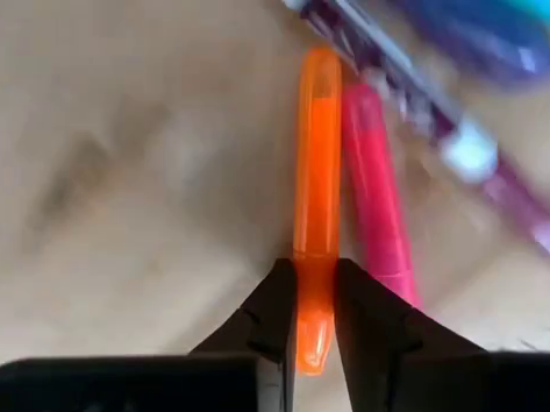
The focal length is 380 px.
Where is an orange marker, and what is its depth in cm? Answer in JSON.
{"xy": [316, 193], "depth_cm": 9.4}
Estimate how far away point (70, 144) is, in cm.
9.4
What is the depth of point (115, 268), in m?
0.106
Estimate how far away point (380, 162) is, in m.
0.097
